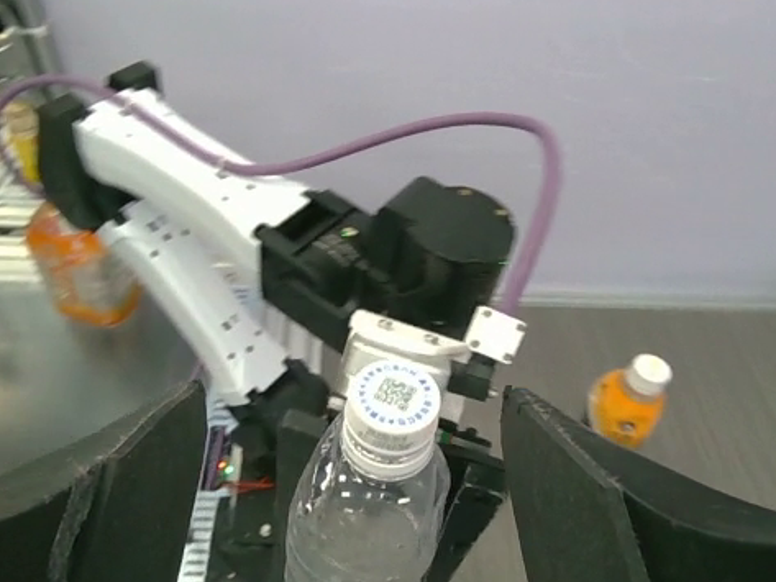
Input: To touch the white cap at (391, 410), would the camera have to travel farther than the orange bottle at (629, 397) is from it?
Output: no
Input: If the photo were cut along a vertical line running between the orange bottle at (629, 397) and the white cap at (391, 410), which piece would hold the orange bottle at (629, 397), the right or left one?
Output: right
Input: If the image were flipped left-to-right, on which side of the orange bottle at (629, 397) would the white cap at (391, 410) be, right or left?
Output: right
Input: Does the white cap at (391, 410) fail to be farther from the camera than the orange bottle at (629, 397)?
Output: yes
